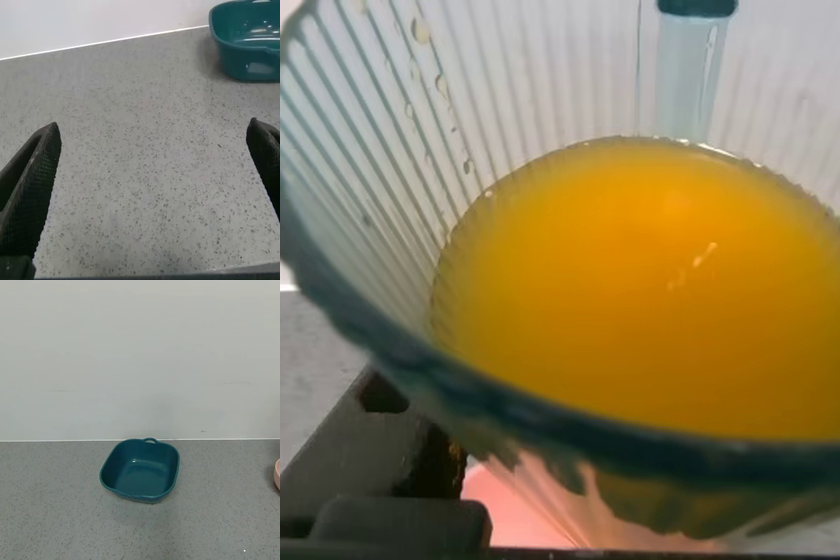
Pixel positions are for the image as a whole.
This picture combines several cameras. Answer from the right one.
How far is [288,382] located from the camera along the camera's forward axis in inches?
14.66

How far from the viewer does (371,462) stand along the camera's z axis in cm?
7.4

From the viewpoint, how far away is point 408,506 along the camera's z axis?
0.215 feet

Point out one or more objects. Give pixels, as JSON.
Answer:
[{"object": "bowl", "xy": [523, 509]}, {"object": "cup", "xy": [350, 202]}, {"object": "liquid", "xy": [662, 280]}]

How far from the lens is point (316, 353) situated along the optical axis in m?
0.386

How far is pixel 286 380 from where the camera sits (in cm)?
37.3

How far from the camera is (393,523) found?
6.4 centimetres

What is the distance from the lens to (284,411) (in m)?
0.357

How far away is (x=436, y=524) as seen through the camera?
6.4cm
